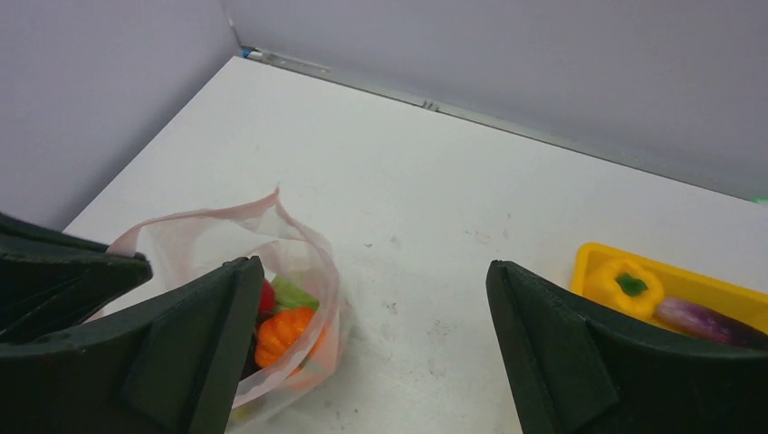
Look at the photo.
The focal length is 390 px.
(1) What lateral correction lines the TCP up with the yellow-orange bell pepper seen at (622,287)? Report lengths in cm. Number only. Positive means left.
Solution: -26.5
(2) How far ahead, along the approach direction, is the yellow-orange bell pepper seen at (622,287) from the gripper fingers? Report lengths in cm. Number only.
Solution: 13.0
